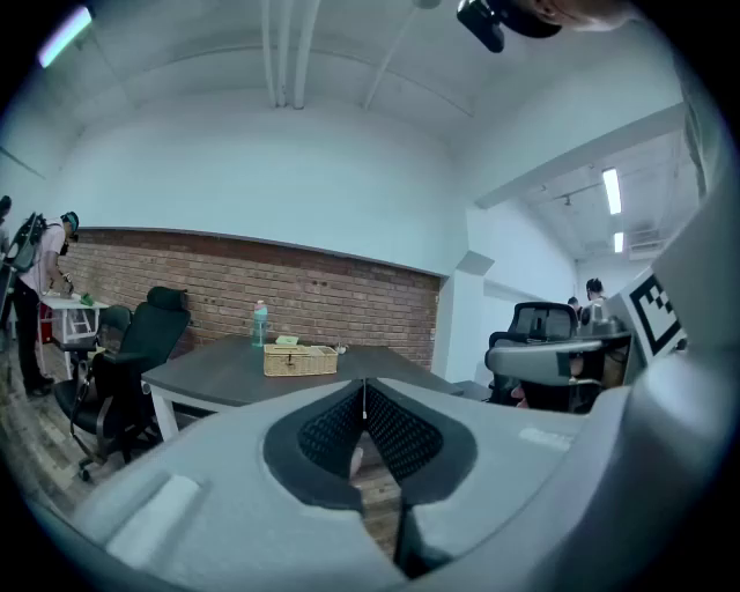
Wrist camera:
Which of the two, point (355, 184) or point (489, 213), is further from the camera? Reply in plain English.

As for point (355, 184) and point (489, 213), the farther away is point (489, 213).

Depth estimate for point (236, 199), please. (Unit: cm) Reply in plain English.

Point (236, 199) lies at roughly 97cm from the camera.

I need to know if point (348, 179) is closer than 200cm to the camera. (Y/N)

Y.

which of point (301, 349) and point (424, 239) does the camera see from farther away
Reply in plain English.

Of the pair point (301, 349) and point (424, 239), the one farther out is point (424, 239).

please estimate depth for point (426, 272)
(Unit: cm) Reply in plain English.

Point (426, 272) sits 150cm from the camera.

